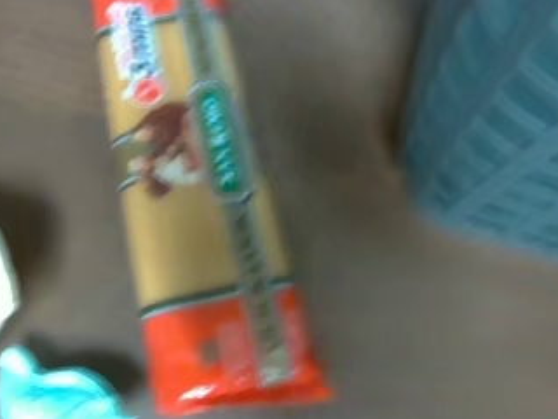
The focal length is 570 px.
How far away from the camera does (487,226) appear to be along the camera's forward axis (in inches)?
12.71

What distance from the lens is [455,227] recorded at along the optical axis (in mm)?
353

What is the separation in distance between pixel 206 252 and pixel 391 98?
17.3cm

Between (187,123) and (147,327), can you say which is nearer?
(147,327)

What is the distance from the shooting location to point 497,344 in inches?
13.58

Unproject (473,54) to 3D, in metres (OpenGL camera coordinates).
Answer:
(0.070, 0.056, -0.212)

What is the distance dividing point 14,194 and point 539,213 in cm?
29.5

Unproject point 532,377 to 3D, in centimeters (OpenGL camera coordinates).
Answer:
(14.9, -10.0, -34.1)

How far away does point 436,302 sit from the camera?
1.147 feet

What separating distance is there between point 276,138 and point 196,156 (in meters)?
0.065

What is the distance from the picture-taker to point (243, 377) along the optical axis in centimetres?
29.0

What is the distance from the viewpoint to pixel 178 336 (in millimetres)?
297

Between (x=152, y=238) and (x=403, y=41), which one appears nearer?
(x=152, y=238)

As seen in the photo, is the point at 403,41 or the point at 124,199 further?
the point at 403,41

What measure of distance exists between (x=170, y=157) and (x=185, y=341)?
10.7 centimetres

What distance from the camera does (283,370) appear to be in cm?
29.3

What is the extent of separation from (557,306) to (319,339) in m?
0.150

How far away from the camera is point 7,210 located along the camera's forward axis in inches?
13.33

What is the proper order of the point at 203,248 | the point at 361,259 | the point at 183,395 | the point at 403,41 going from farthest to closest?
the point at 403,41
the point at 361,259
the point at 203,248
the point at 183,395

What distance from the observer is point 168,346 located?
0.297 meters

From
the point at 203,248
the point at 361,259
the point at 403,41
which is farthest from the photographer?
the point at 403,41

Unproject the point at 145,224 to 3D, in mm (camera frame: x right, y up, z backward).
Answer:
(-76, -8, -318)

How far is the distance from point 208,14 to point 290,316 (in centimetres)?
19.9
